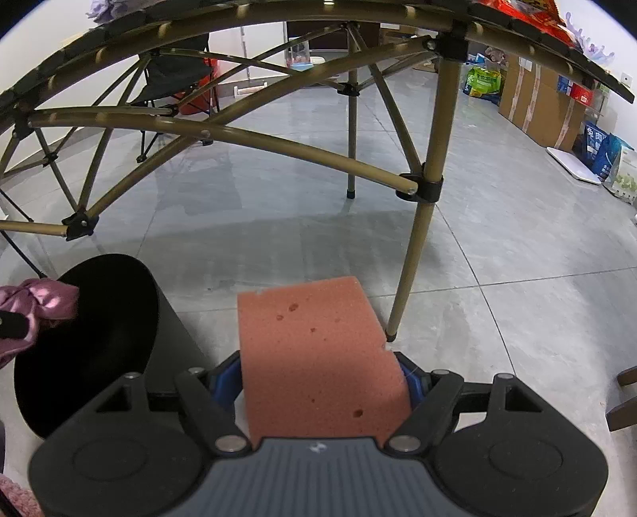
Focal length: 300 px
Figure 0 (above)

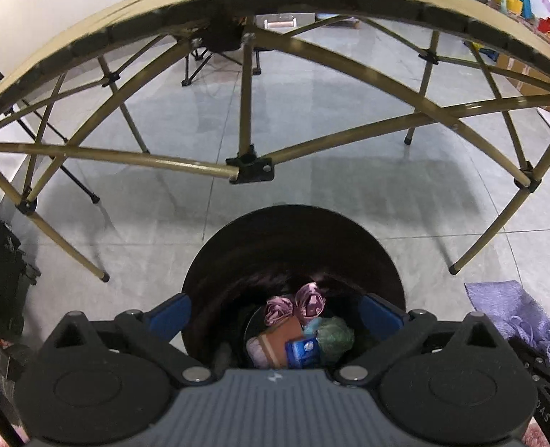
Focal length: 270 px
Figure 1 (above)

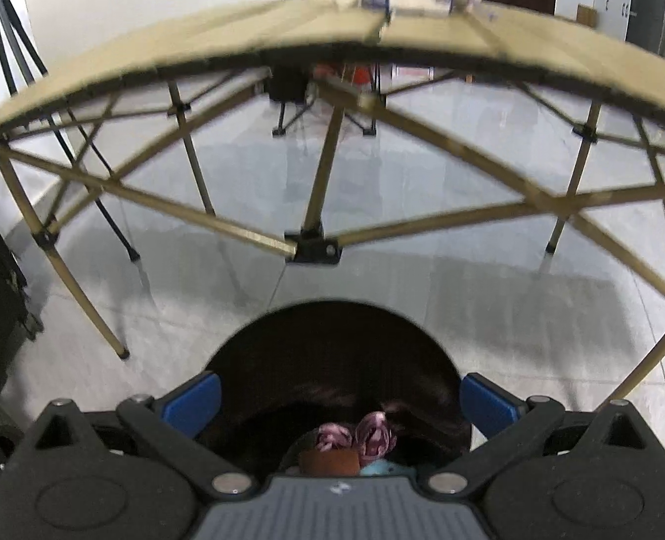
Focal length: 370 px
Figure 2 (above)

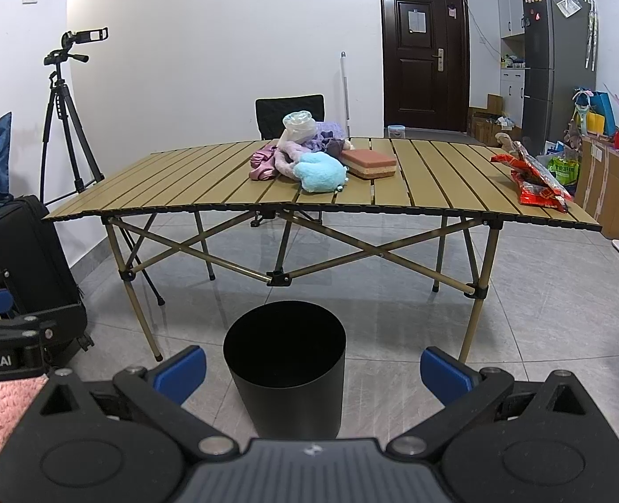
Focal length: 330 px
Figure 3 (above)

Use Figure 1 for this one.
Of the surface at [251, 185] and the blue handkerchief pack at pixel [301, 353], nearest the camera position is the blue handkerchief pack at pixel [301, 353].
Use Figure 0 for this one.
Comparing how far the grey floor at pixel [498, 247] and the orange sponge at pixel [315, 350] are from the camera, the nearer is the orange sponge.
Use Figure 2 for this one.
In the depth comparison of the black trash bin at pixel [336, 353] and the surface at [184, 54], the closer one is the surface at [184, 54].
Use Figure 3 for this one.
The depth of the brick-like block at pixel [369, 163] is 56 centimetres.
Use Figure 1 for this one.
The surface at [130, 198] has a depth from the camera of 69 centimetres.
